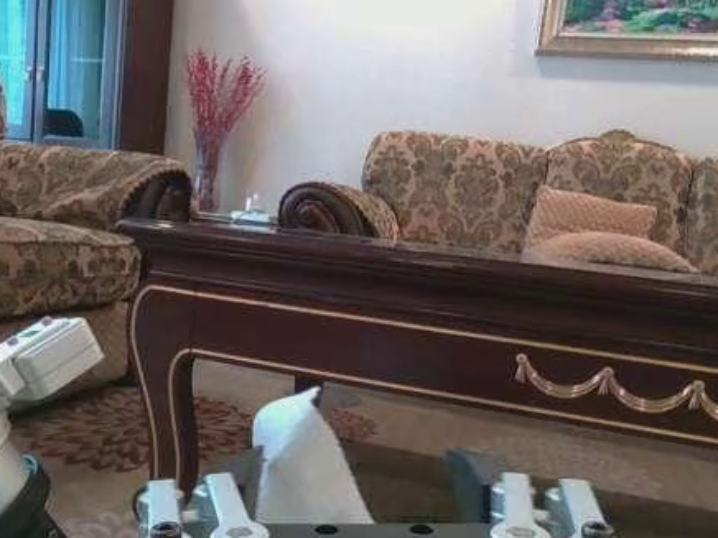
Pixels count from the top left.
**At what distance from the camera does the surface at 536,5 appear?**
Close to 2.94 metres.

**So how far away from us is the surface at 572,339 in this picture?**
Maybe 0.87 metres.

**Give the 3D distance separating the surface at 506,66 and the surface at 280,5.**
approx 1.13 metres

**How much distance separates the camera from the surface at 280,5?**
I'd say 3.22 metres.

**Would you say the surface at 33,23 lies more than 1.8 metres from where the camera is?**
Yep.

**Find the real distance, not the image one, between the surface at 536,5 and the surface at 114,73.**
About 1.92 metres apart.

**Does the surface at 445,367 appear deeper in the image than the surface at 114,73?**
Nope.

